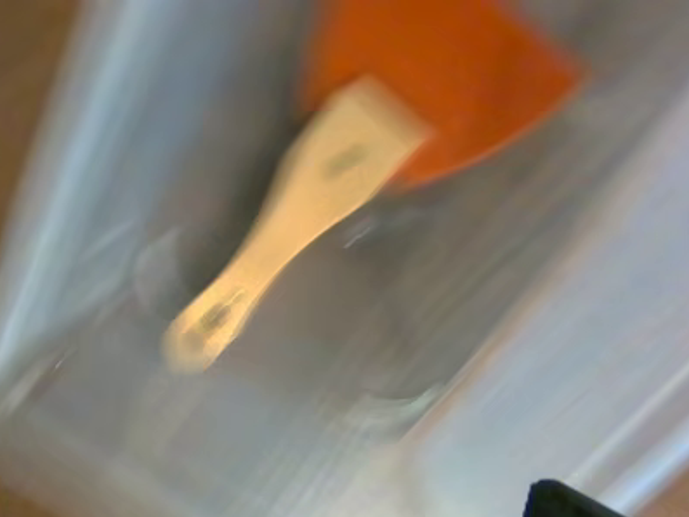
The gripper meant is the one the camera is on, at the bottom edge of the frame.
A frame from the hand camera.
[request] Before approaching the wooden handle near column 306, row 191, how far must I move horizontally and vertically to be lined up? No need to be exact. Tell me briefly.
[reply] 2 cm right and 2 cm up.
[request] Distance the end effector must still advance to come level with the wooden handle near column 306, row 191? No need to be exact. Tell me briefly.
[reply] Roughly 15 cm.
